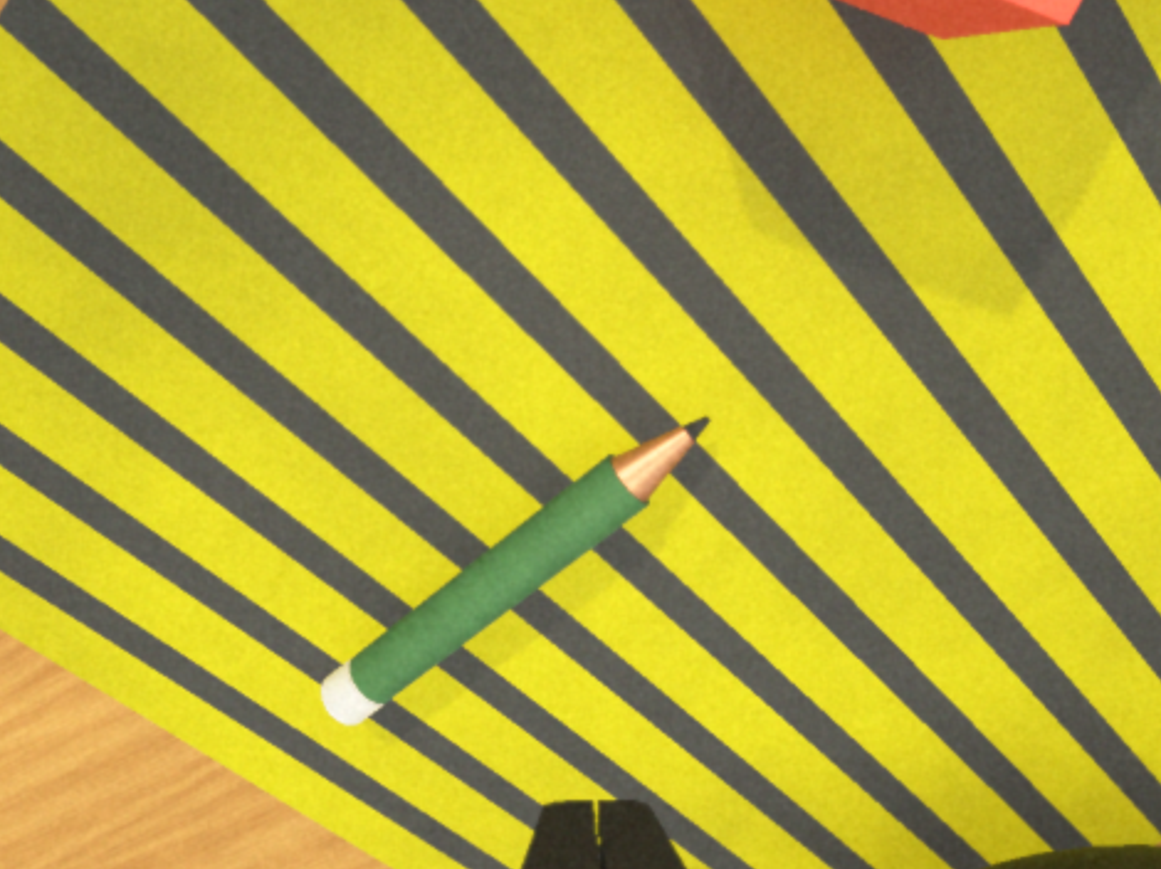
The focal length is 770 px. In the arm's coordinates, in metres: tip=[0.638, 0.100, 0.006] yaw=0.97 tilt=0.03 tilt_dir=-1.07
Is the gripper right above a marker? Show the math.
Marker: at (505, 573)
Going straight down, the gripper lands at: (580, 599)
Error right in the image ≈ -0.016 m
Error up in the image ≈ 0.014 m
Image right, in the arm's axes = (cos(yaw), sin(yaw)) = (cos(0.97), sin(0.97)) = (0.565, 0.825)
Image up, in the arm's axes = (-sin(yaw), cos(yaw)) = (-0.825, 0.565)
Move = error right · image right + error up · image up = -0.016 · (0.565, 0.825) + 0.014 · (-0.825, 0.565) = (-0.021, -0.005) m
Goal = tip + move = (0.638, 0.100) + (-0.021, -0.005) = (0.617, 0.095) m
Length of the move = √((-0.021)² + (-0.005)²) = 0.022 m
Lined up (within 0.02 m)? 0.022 ≥ 0.02, so no
